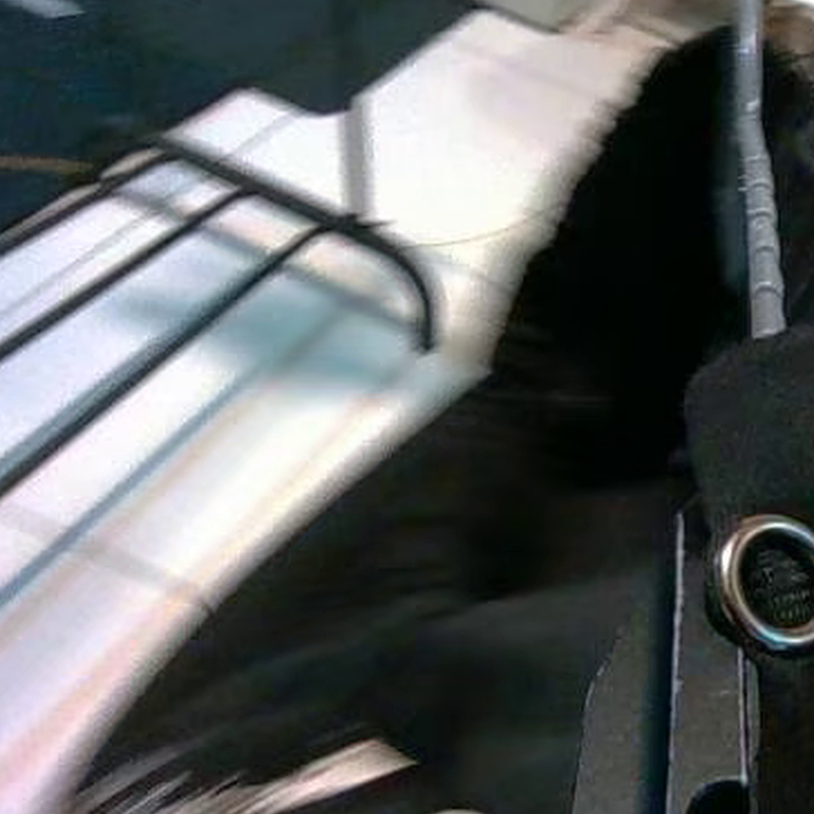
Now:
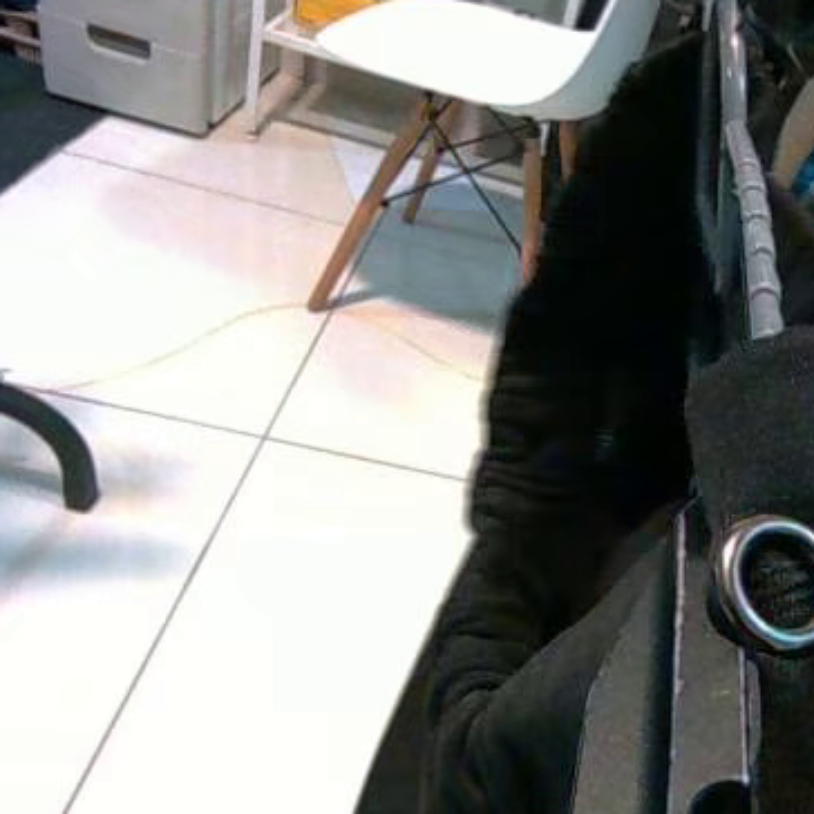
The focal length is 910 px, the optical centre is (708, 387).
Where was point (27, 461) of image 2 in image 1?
[389, 301]
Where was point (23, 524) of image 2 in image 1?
[385, 352]
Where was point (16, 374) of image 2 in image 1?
[388, 230]
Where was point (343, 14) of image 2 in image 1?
out of view
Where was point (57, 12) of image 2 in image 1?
out of view
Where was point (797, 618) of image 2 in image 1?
on the gripper
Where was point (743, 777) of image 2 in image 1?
on the gripper
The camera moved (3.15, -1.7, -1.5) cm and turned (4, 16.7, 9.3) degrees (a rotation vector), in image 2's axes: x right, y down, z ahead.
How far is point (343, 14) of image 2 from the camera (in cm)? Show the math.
In image 1: out of view, so can't triangulate
Depth by eye ≈ 165.4 cm
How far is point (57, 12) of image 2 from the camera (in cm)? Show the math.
In image 1: out of view, so can't triangulate
Depth by eye ≈ 153.1 cm
